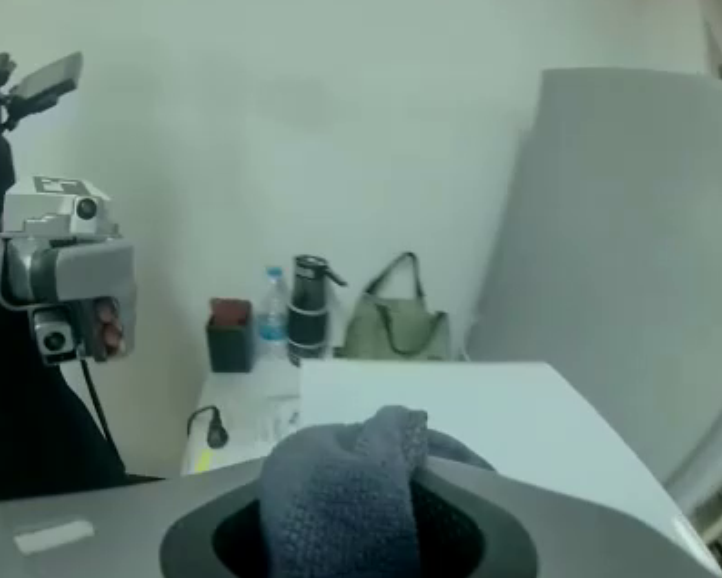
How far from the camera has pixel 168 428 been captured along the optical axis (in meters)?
0.665

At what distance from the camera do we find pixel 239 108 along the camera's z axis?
46.6cm

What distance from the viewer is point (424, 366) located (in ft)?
0.855

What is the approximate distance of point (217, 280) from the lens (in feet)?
1.884

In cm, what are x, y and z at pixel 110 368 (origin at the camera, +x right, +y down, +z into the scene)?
(-68.1, 19.7, 56.6)

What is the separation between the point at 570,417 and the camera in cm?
21.2

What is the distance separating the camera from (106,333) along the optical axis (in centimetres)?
15.0

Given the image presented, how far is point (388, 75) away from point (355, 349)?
1.930 ft

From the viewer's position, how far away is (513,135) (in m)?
0.606

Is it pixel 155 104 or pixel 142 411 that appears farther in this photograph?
pixel 142 411

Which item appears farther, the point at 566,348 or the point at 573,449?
the point at 566,348

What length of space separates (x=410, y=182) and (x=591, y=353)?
19.80 inches

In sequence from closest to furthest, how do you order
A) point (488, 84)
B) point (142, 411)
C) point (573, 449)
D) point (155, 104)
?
1. point (573, 449)
2. point (155, 104)
3. point (488, 84)
4. point (142, 411)

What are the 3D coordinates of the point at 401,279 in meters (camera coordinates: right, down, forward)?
(0.099, -0.026, 0.676)

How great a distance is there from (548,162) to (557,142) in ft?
0.142

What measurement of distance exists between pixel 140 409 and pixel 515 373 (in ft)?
3.041

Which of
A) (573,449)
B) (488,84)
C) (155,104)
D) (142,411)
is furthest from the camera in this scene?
(142,411)

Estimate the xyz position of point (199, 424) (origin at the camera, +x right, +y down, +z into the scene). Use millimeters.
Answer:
(-285, 232, 403)

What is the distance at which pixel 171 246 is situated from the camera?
1.716 feet

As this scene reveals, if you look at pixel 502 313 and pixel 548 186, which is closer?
pixel 548 186

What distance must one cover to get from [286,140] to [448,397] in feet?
1.761

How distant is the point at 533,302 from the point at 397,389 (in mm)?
436

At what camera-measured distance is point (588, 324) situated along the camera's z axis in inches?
16.05
